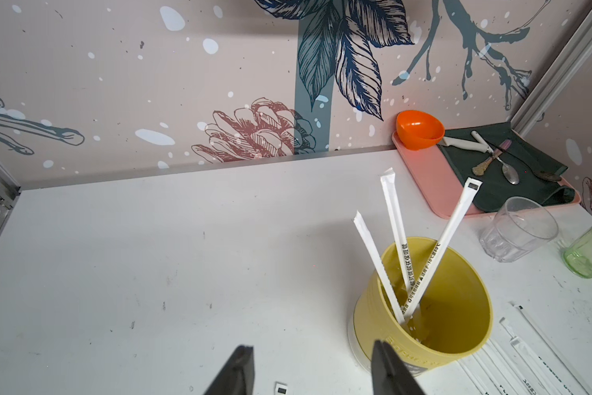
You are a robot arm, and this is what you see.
Input: If the gripper was sweeping rightward in the camera view to line up with the straw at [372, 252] and stopped now, which describes its error, stopped short or overshot?
Output: Stopped short.
Input: When packing items in order from the camera's right side to its left side, would the gripper be packed before the straw?
Output: No.
Input: Is it false that the container at [456, 303] sits right of the photo's centre?
Output: No.
